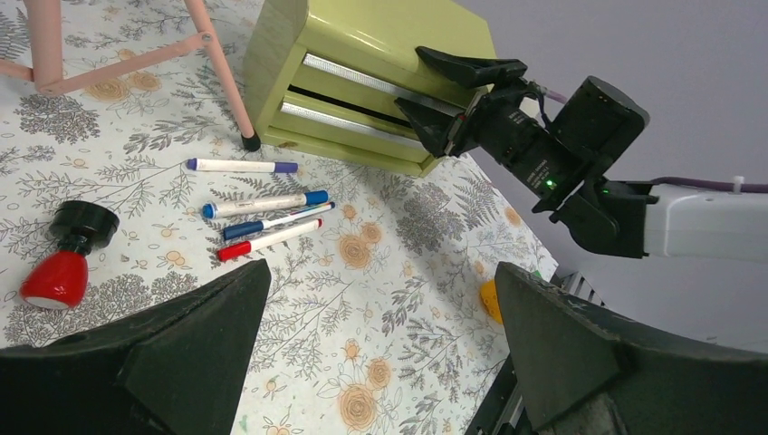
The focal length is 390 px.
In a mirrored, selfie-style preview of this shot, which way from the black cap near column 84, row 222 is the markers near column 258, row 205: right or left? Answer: Left.
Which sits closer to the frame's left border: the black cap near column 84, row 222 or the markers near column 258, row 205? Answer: The black cap.
